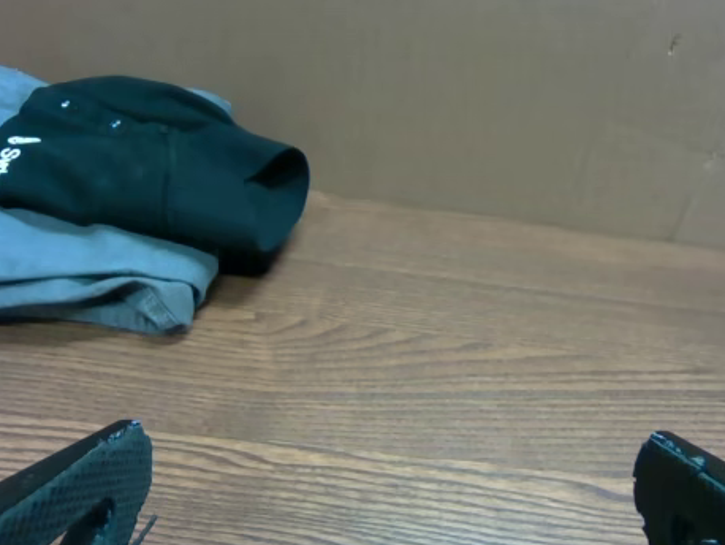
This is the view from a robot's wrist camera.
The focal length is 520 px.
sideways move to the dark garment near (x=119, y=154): Left 21.0 cm.
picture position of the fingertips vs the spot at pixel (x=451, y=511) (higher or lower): Higher.
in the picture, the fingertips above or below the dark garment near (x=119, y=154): Below.
